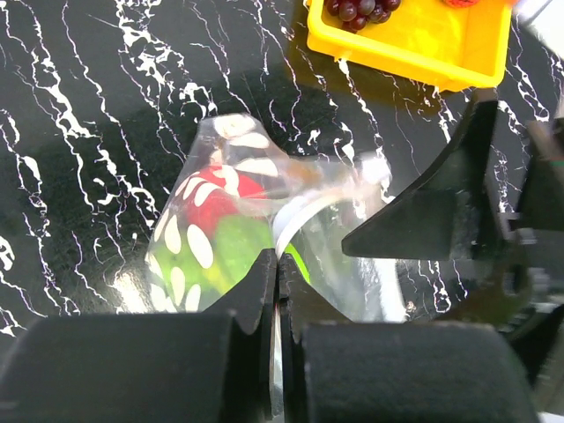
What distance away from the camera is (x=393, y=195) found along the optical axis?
0.440 meters

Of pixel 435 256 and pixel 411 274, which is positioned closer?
pixel 435 256

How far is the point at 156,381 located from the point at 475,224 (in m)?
0.201

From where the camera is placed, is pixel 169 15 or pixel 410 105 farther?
pixel 410 105

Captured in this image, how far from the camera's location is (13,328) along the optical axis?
34.0 cm

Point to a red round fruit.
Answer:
(220, 196)

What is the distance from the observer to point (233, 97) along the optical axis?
1.301ft

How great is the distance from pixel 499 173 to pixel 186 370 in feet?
1.810

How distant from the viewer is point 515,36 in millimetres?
492

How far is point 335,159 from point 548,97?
355 mm

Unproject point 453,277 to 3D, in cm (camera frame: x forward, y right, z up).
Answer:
(45.8, 22.8, -8.4)

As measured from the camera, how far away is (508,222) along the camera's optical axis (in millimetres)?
160

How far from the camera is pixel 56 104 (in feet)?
1.160

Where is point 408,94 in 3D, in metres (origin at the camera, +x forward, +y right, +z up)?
(0.449, 0.165, 0.158)

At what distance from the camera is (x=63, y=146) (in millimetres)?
354

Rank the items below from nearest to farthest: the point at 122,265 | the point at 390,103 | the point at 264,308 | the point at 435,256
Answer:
the point at 264,308
the point at 435,256
the point at 122,265
the point at 390,103

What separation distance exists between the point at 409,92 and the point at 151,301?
0.409 meters

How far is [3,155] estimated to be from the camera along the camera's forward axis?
0.341 m

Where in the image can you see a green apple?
[236, 251]
